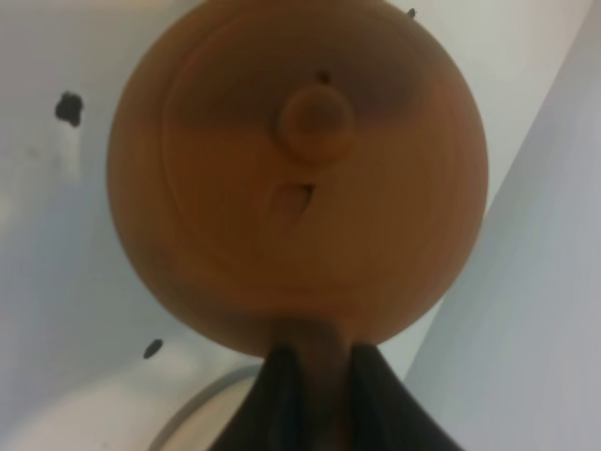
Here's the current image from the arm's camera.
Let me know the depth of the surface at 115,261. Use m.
0.207m

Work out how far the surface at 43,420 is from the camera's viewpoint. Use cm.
21.4cm

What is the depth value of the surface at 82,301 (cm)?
20.4cm

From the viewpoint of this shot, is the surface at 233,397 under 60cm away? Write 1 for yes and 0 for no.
1

